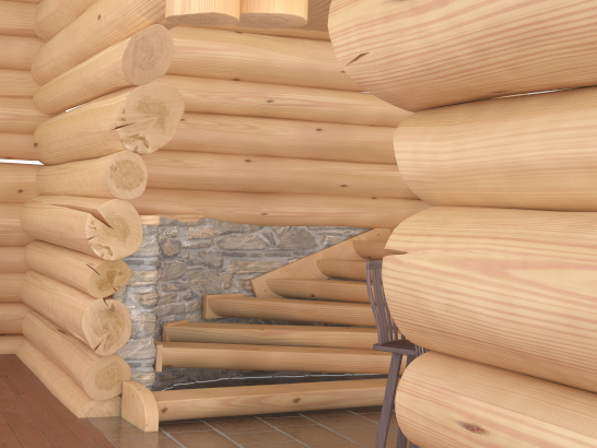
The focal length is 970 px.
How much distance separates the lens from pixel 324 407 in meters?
7.61

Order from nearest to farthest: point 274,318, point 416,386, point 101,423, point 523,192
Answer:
point 523,192, point 416,386, point 101,423, point 274,318

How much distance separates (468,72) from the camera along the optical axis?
2.79 m

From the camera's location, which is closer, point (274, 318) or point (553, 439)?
point (553, 439)

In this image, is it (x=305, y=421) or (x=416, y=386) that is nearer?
(x=416, y=386)

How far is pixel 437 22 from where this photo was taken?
2.79 m

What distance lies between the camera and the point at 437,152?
3005 mm

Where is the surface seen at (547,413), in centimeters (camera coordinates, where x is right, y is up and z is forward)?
(61, -47, 245)

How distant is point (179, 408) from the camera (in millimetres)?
6953

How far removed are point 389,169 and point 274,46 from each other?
1.67 meters

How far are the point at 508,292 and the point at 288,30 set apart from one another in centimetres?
683

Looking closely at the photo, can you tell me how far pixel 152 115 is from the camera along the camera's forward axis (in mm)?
6839

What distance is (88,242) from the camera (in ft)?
23.0

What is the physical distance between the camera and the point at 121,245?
711 centimetres

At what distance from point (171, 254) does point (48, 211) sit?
1127 millimetres

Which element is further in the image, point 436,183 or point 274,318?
point 274,318

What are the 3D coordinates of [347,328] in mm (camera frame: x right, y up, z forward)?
(419, -908, 8536)

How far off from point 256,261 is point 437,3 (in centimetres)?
639

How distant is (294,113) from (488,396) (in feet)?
21.6

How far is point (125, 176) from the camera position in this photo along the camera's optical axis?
7.01 m

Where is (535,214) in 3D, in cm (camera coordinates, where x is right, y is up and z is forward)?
(62, 3, 259)

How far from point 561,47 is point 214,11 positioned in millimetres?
2841

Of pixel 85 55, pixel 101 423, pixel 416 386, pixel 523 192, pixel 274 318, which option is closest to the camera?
pixel 523 192
